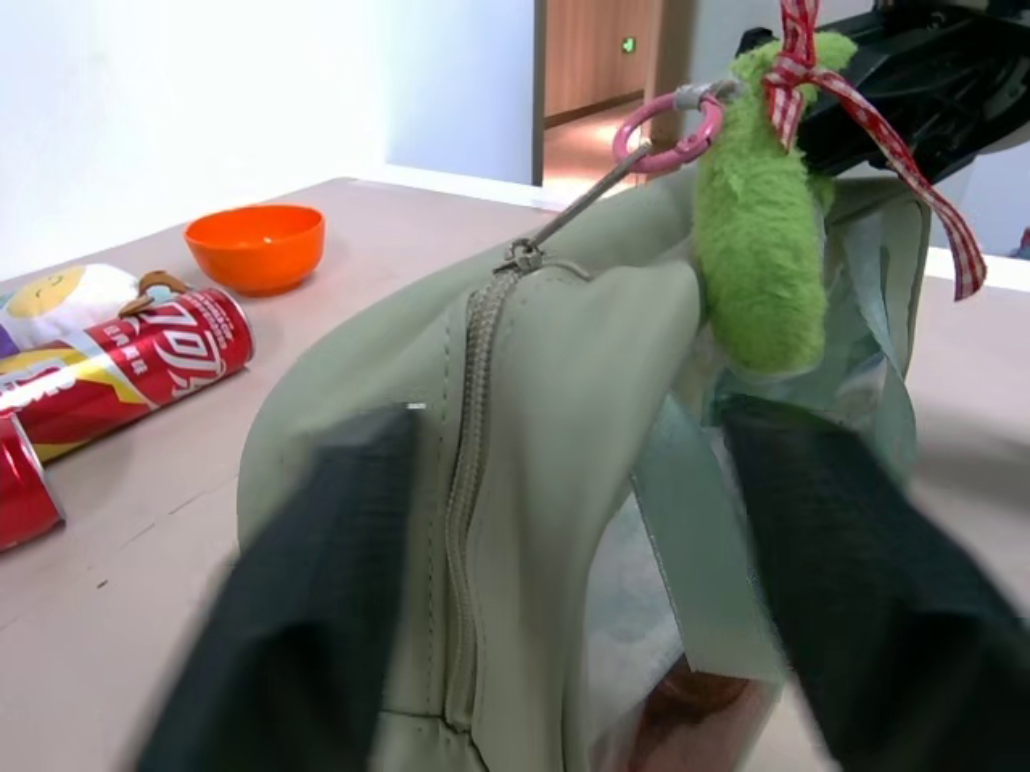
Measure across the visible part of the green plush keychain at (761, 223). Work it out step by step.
Real size ≈ 5.5 cm
Opposite edges: (754, 373), (771, 44)
Size in pixels = √((771 - 754)² + (373 - 44)²) = 329 px
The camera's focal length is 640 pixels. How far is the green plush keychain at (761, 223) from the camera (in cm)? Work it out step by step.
Depth = focal length · real size / size in pixels = 640 · 5.5 / 329 = 10.7 cm
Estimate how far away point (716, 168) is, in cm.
10.6
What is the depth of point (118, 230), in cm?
63.3
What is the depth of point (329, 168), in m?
0.845
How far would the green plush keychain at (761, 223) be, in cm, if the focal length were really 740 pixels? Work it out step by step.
Depth = focal length · real size / size in pixels = 740 · 5.5 / 329 = 12.4 cm
